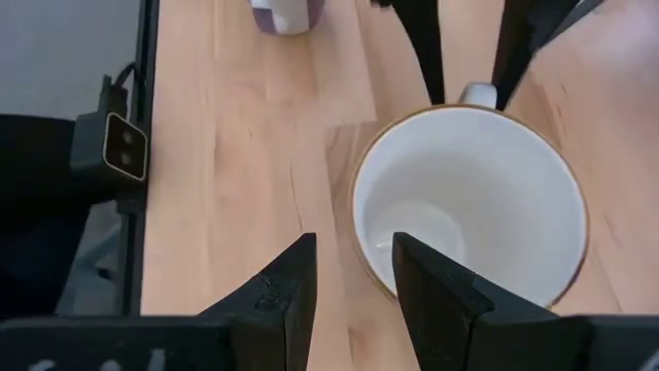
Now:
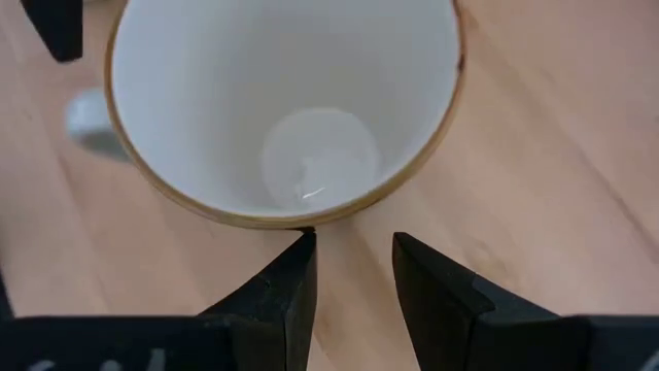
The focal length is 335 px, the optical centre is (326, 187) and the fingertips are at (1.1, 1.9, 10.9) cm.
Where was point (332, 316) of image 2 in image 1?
[367, 337]
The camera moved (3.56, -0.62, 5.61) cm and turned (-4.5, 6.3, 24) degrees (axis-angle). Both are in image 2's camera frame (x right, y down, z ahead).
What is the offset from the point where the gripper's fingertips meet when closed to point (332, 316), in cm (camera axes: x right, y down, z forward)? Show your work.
Match in image 1: (367, 337)
Lens distortion: small
Corrected for the turn = (367, 337) rotated by (4.5, -6.3, -24) degrees = (380, 284)
Shift in x = 380 − 332 = 48 px
Pixels from centre = 380 − 326 = 54 px
Depth = (focal length × move right − pixels from centre × move ahead) / shift = (335 × 3.56 − 54 × 5.61) / 48 = (1192.6 − 302.94) / 48 = 889.66 / 48 = 18.5 cm
Right of the camera = (x − centre x) × depth / focal length = (332 − 326) × 18.5 / 335 = 0.3 cm
Down from the camera = (y − centre y) × depth / focal length = (316 − 187) × 18.5 / 335 = 7.1 cm
From the fingertips = (right, down, depth) − fingertips = (0.3, 7.1, 18.5) − (1.1, 1.9, 10.9) = (-0.8, 5.2, 7.6) cm
If I closed now, would that point be between the fingertips? no
